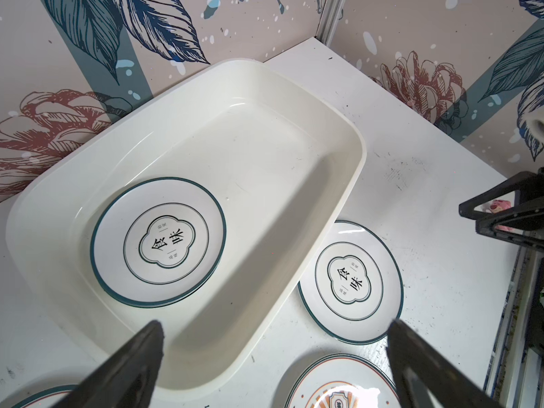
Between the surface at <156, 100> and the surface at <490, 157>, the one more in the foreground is the surface at <156, 100>.
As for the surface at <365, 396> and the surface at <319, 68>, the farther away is the surface at <319, 68>.
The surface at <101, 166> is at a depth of 34 centimeters.
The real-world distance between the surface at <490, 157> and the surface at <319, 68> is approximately 52 centimeters.
